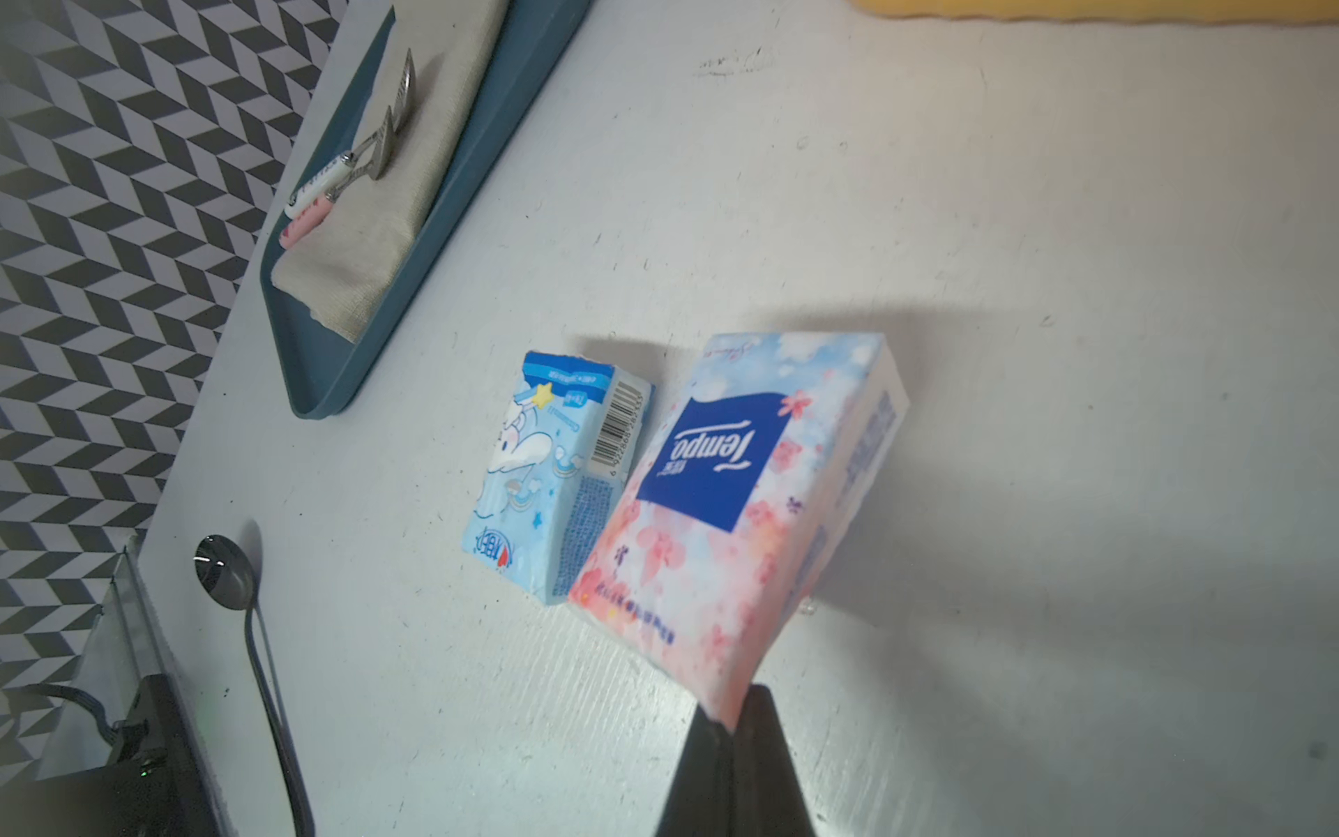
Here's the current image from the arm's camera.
Tell me the actual length of the pink pack @ <733, 499>. (Unit: mm) Digits only. Answer: 69
Quick check: width of the pink pack @ <733, 499> in mm? Digits only. Answer: 45
Which has the lower depth value, the worktop @ <1014, 291> or the pale blue pack @ <557, 472>? Answer: worktop
Find the depth of the pink pack @ <733, 499>. (Unit: mm) Digits only. Answer: 86
Between the worktop @ <1014, 291> and the pale blue pack @ <557, 472>, what's the distance in mm? Digits only. Answer: 134
